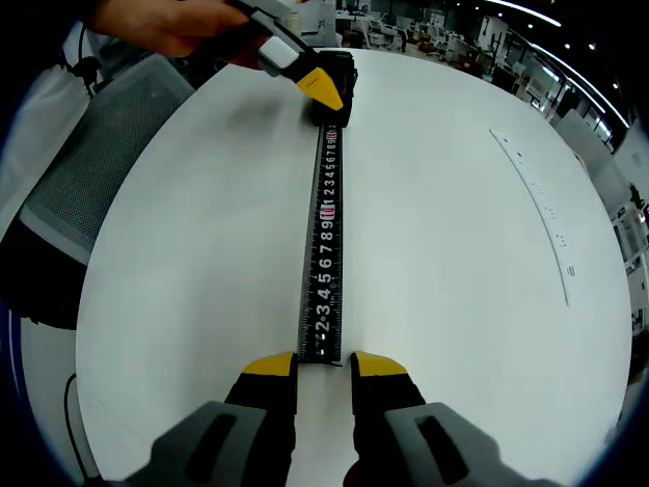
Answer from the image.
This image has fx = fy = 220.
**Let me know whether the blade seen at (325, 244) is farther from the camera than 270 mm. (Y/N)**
N

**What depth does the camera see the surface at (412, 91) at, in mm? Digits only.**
298

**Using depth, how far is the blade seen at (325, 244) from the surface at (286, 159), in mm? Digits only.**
107

